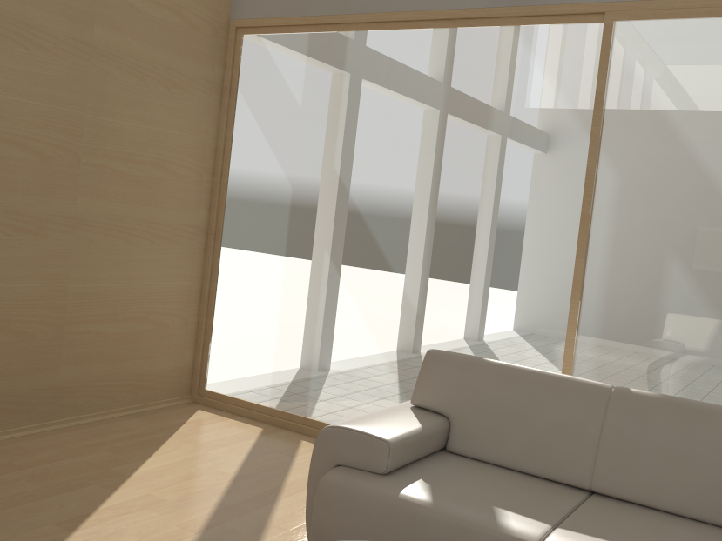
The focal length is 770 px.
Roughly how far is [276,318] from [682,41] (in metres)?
2.97

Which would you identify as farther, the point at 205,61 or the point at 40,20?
the point at 205,61

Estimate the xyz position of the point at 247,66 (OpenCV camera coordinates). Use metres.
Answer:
(-0.78, -1.41, 5.32)

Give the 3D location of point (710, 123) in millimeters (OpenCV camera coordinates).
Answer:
(1716, -721, 3721)

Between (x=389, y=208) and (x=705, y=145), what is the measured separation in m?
1.82

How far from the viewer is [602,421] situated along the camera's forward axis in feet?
10.3

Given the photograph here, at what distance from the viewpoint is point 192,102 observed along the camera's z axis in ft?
17.0

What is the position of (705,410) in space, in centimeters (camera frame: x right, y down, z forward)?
(135, 55, 300)

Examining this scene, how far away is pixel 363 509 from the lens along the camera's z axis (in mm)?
2934

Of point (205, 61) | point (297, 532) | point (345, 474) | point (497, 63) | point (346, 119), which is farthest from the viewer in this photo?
point (205, 61)

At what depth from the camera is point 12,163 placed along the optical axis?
4164mm

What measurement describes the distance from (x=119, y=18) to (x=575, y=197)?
2.86 metres

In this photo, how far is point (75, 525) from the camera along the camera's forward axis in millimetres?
3327

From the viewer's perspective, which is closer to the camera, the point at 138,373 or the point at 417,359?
the point at 417,359

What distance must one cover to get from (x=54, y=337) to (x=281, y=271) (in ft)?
4.72

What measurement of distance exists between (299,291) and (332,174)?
0.80 meters

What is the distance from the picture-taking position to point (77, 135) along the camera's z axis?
4475 mm

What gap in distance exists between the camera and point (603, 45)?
13.1ft

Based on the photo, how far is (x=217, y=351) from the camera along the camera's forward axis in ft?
17.9

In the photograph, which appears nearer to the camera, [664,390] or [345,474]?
[345,474]

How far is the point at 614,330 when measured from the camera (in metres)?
3.97

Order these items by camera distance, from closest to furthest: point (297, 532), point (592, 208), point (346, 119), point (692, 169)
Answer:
point (297, 532) < point (692, 169) < point (592, 208) < point (346, 119)

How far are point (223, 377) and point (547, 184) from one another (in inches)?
104
